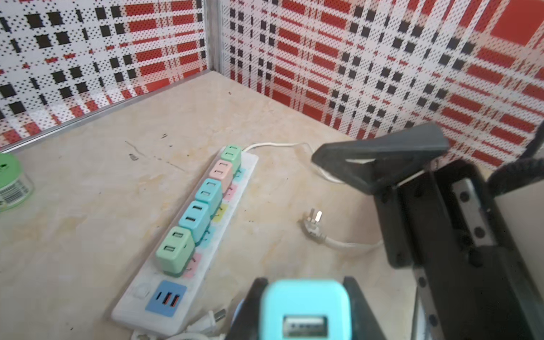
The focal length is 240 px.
Check whether the teal USB charger plug at (303,318) lies at a greater depth than the white power strip at (244,169). Answer yes or no. No.
Estimate how far from the lens pixel (363,323) is. A rough figure will do. Approx. 7 cm.
the camera and pixel (473,312) more than 20 cm apart? Answer yes or no. No.
Which is closer to where the photo was taken from, pixel (200,97) or pixel (285,229)? Pixel (285,229).
